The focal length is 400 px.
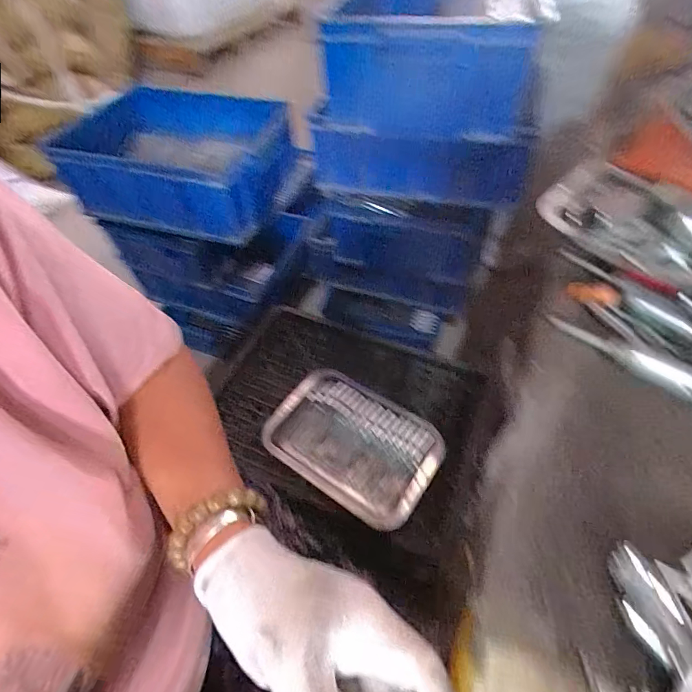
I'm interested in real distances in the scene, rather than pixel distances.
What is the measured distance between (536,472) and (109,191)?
85.2 centimetres

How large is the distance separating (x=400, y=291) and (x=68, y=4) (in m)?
2.10

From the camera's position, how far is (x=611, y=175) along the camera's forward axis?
1.393 ft

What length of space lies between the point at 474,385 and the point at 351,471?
0.26m

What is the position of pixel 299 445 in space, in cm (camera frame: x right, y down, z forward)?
(-7.8, 16.5, 66.2)

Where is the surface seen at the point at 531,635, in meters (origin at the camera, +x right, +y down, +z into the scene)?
(0.112, 0.175, 0.242)

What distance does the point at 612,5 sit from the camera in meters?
0.75

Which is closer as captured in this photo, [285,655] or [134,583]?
[285,655]

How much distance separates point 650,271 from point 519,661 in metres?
0.33

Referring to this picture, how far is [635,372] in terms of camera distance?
0.34 metres

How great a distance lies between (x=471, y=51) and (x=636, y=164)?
0.900ft

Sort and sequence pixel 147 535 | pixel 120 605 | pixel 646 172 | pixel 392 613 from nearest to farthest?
1. pixel 392 613
2. pixel 120 605
3. pixel 147 535
4. pixel 646 172

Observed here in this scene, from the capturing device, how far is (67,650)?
0.704 feet

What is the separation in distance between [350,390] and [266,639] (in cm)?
50.9

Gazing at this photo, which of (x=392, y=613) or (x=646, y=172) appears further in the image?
(x=646, y=172)

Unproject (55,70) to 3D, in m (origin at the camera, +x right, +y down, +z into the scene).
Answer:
(-1.174, -1.116, 1.615)

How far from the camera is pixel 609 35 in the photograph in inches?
31.30

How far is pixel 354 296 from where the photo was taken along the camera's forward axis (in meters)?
1.07

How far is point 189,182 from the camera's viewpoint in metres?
0.70

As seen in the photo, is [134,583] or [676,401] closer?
[134,583]

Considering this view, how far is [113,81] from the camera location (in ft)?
6.41

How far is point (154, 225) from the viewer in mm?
797

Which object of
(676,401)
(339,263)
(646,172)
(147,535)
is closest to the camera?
(147,535)
